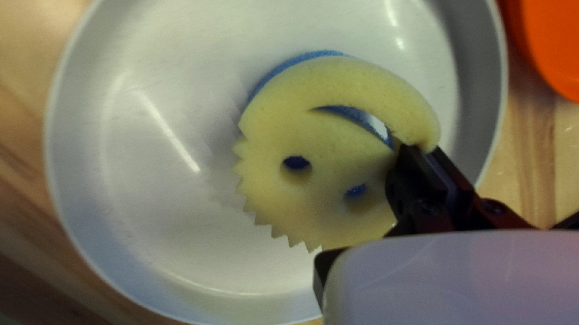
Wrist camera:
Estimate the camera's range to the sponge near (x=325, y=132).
Looks like 14.2 cm.

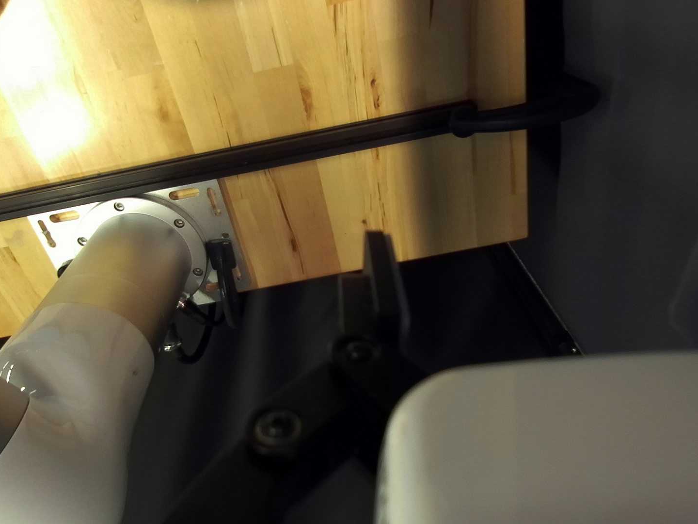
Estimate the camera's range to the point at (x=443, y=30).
Looks like 42.1 cm.

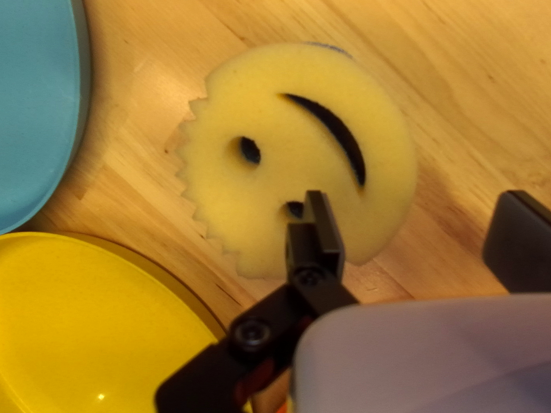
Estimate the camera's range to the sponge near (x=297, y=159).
Looks like 16.9 cm.

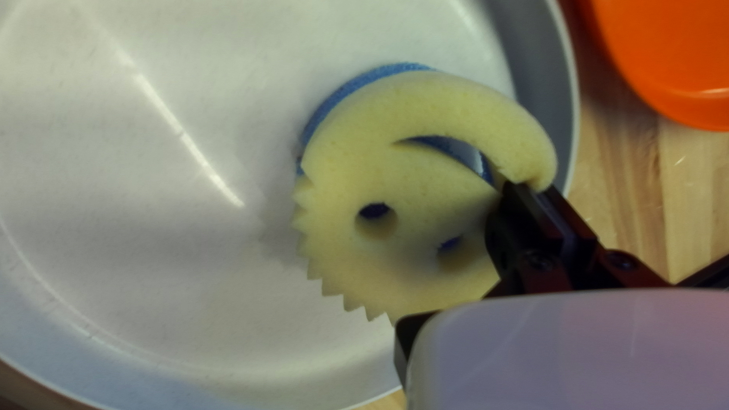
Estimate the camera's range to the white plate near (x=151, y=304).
Looks like 18.1 cm.

